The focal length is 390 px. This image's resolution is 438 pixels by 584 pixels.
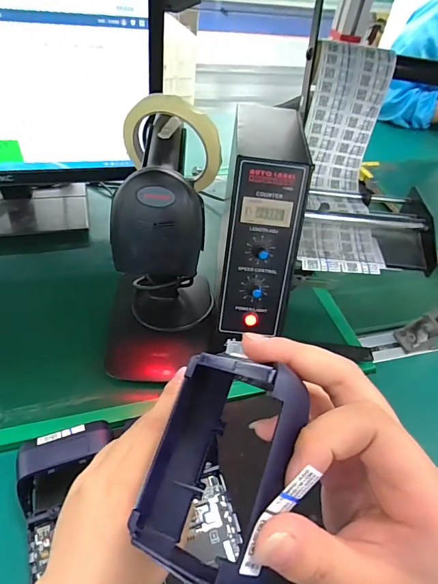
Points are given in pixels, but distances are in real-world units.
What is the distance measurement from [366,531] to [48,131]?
57.4 centimetres

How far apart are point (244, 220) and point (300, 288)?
9.91 inches

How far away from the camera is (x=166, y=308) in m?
0.481

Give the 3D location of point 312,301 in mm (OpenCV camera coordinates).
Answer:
(138, 14, 573)

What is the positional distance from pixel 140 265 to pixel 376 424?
21.5 cm

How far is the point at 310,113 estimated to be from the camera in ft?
1.386

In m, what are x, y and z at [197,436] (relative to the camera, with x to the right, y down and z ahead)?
(-0.010, 0.068, 0.183)

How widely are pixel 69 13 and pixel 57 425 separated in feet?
1.415

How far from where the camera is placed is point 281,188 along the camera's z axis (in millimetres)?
366

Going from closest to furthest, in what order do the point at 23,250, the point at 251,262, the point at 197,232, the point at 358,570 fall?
the point at 358,570, the point at 197,232, the point at 251,262, the point at 23,250

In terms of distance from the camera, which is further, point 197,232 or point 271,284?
point 271,284

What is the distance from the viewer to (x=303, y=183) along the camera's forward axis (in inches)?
14.32

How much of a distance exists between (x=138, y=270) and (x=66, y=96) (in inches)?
13.86

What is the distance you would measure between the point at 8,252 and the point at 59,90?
0.818 ft

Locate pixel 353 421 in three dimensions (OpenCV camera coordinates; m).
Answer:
(0.045, 0.044, 0.130)

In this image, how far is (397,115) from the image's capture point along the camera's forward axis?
3.554ft

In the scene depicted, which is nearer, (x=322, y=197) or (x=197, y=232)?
(x=197, y=232)

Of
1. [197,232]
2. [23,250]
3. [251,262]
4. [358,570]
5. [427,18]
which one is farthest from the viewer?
[427,18]

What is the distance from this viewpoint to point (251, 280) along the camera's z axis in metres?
0.399

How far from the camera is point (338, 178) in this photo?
1.509 ft

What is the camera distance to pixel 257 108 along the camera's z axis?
434 mm

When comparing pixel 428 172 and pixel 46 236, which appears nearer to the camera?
pixel 46 236

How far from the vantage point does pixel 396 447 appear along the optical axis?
12.7cm
